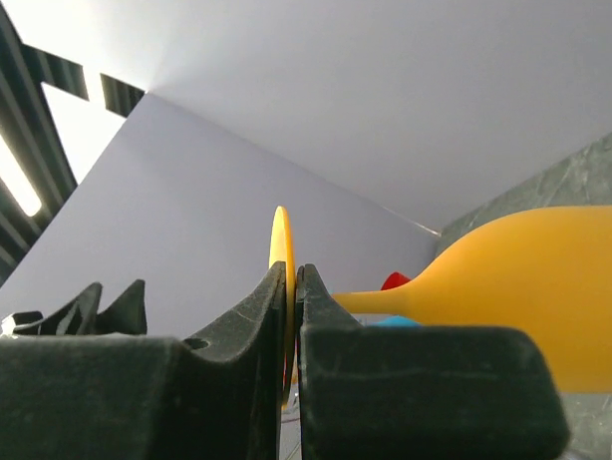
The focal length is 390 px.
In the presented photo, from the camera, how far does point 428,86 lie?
2.330ft

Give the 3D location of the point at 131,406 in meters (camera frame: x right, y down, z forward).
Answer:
(-0.014, 0.014, 0.031)

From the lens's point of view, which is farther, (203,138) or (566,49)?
(203,138)

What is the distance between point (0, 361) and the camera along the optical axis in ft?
0.108

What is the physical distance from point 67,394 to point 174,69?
101.1cm

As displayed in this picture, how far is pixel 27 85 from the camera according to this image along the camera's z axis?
8.356 feet

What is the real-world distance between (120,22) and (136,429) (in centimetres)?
102.0

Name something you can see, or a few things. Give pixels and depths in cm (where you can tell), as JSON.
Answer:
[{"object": "foot disc", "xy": [280, 236]}, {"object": "bowl", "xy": [542, 296], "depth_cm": 14.1}]

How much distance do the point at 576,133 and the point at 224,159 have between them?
0.767 metres

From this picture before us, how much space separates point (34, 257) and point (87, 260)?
0.329 ft

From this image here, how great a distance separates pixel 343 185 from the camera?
107.9 cm

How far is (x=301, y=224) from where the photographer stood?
101.6 centimetres

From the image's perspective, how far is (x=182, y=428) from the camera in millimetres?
33

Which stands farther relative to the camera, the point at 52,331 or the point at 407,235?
the point at 407,235

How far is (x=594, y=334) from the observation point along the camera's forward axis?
0.134 meters

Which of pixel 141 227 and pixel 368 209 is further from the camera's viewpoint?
pixel 368 209

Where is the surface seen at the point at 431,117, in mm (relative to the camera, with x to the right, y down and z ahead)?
(248, -224, 769)

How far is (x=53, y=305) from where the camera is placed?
0.799 meters
